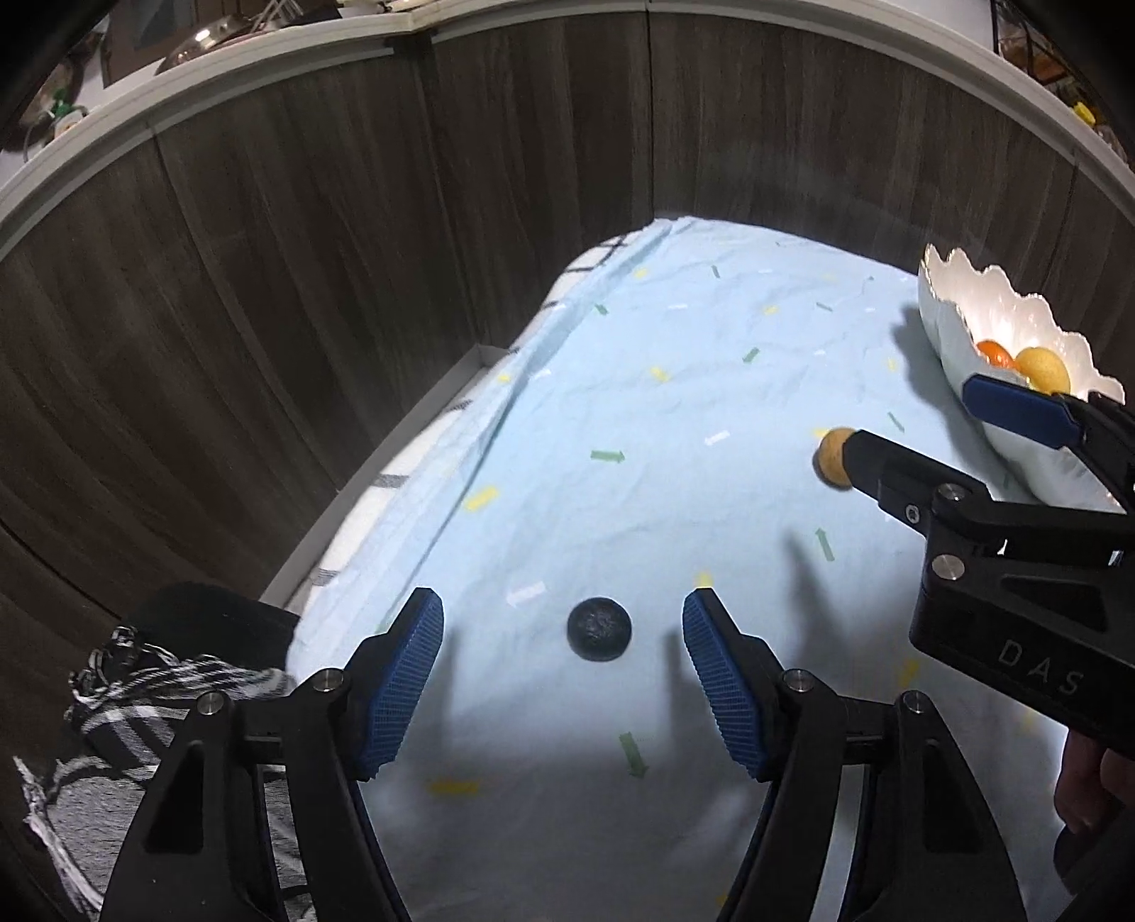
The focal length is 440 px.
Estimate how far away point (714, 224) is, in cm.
35.6
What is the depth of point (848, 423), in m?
0.196
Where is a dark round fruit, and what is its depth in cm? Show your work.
Pixel: (599, 629)
Edges: (566, 629), (631, 629)
Apparent span = 631 - 566 = 65 px
Actual span ~ 2.2 cm
Distance from the camera = focal length * actual span / apparent span = 440 * 2.2 / 65 = 14.9 cm
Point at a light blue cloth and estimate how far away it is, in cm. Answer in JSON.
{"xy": [709, 398], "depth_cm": 20.8}
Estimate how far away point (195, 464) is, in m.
0.417
